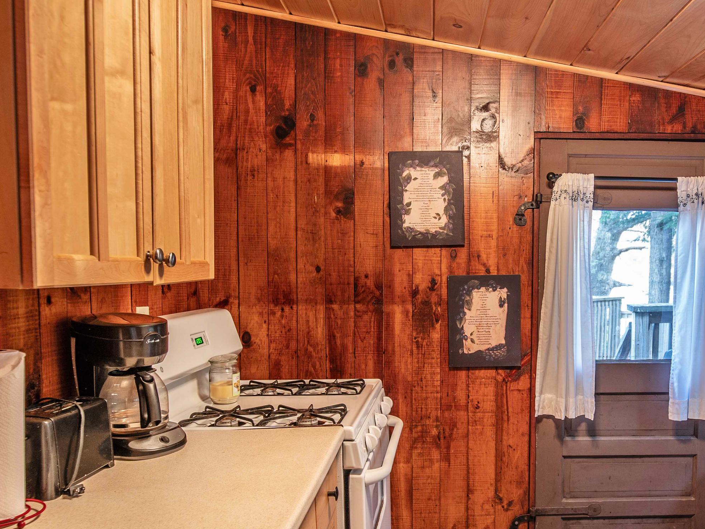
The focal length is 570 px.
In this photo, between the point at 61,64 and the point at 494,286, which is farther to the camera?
the point at 494,286

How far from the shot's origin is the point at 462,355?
7.49ft

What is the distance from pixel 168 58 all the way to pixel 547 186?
1.43m

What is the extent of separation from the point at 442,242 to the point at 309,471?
1.23 m

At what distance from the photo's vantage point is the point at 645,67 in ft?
6.74

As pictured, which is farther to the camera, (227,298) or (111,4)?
(227,298)

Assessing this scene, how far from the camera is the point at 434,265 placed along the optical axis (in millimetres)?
2313

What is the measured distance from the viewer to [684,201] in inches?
82.5

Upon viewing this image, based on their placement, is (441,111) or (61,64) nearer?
(61,64)

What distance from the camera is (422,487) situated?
7.57ft

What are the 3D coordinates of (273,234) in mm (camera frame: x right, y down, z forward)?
(-285, -110, 2426)

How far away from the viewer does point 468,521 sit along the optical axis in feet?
7.46

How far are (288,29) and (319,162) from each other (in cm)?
52

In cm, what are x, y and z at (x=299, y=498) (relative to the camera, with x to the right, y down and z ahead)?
(-10, 47, 115)

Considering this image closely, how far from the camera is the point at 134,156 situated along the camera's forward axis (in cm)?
131

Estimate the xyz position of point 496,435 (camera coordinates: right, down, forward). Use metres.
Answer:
(0.61, 0.72, 2.27)

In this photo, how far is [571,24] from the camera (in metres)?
1.85

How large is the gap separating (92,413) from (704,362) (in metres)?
2.08

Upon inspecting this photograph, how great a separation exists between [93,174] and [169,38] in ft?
1.65

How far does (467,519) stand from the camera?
7.46ft

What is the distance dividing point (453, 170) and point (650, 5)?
0.92 meters
